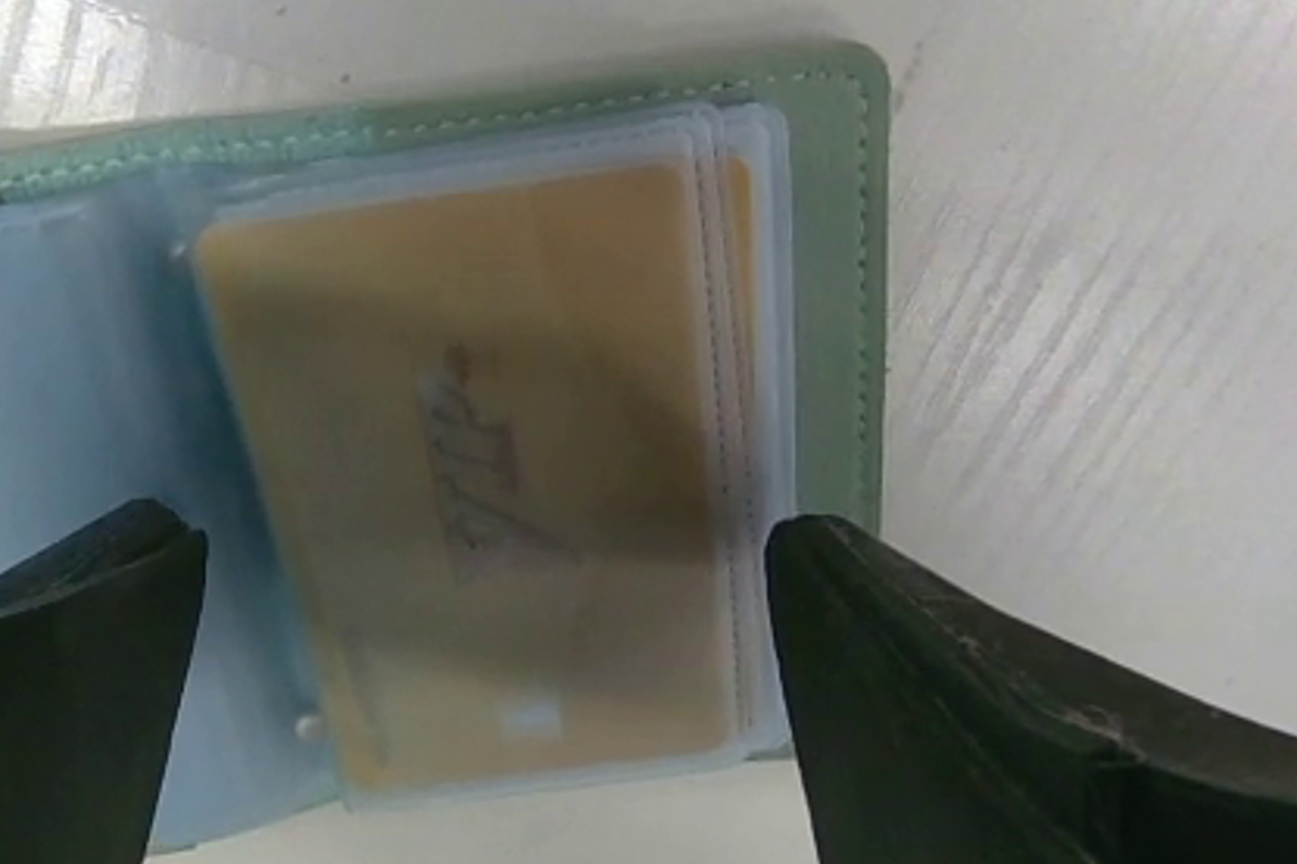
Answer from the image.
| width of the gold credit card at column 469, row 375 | 0.054 m |
